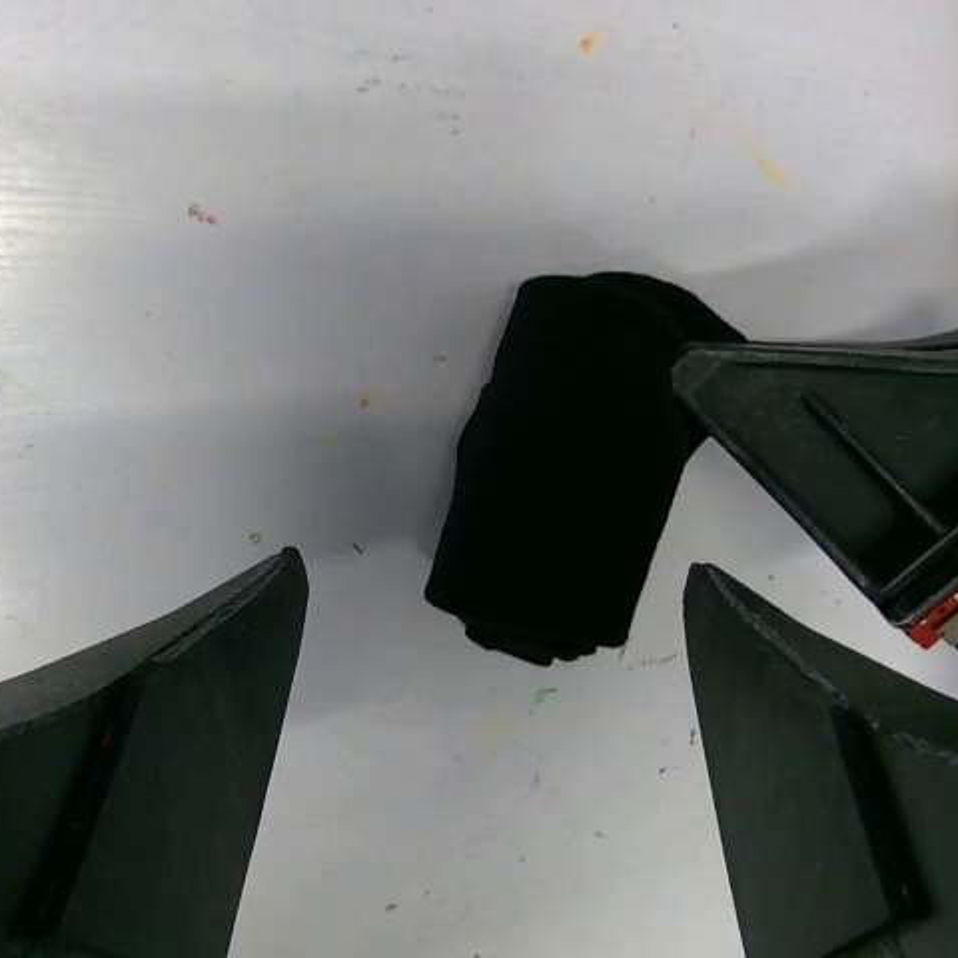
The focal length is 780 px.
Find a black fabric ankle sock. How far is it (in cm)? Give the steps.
Location: (579, 440)
Opposite edges: (468, 423), (671, 502)
Size in the image = √((671 − 468)² + (502 − 423)²) = 218 px
Physical size ≈ 5.4 cm
Depth = focal length × physical size / size in the image = 780 × 5.4 / 218 = 19.3 cm
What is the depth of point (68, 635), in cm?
17.9
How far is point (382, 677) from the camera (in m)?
0.218
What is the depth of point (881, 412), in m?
0.193
